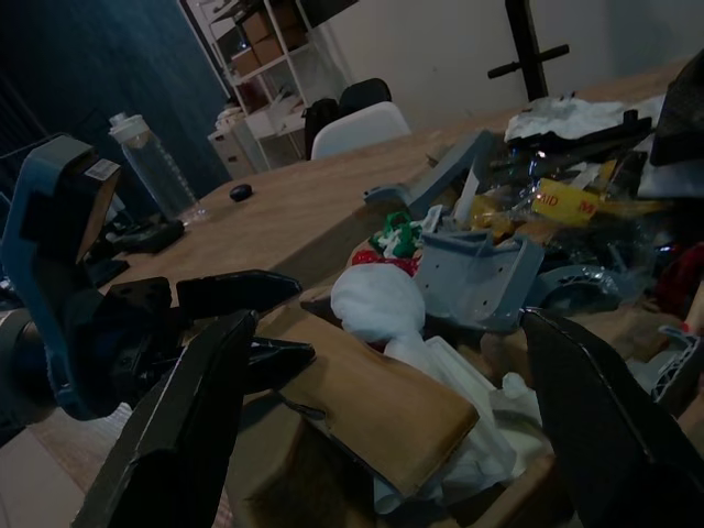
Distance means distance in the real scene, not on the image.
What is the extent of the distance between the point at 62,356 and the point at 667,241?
26.0cm

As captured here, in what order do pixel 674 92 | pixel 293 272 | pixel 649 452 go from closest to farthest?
1. pixel 649 452
2. pixel 674 92
3. pixel 293 272

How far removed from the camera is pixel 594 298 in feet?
0.620

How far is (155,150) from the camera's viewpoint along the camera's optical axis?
0.828 meters

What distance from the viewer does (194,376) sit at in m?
0.075

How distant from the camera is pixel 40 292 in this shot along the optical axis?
0.543 feet

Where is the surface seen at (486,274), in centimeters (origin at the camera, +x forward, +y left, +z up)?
(20.8, -6.3, -0.8)

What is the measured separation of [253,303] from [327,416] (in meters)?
0.105

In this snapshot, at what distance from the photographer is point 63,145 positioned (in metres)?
0.168

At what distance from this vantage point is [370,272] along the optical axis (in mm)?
210

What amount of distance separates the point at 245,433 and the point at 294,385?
0.085ft

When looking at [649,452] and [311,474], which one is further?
[311,474]

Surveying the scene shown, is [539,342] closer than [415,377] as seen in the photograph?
Yes

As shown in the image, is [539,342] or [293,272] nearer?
[539,342]

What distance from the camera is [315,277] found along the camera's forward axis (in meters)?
0.349

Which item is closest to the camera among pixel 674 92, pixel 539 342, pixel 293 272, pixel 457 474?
pixel 539 342

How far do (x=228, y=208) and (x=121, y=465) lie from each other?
2.674ft

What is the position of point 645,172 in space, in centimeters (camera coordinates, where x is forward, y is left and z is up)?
(20.2, -13.5, 4.0)

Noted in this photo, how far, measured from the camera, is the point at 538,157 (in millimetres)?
254

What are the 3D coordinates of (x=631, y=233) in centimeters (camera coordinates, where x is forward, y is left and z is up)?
(19.7, -12.6, 1.1)

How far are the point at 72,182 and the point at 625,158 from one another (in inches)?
9.42

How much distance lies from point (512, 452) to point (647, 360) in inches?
2.30

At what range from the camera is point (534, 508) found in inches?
5.27
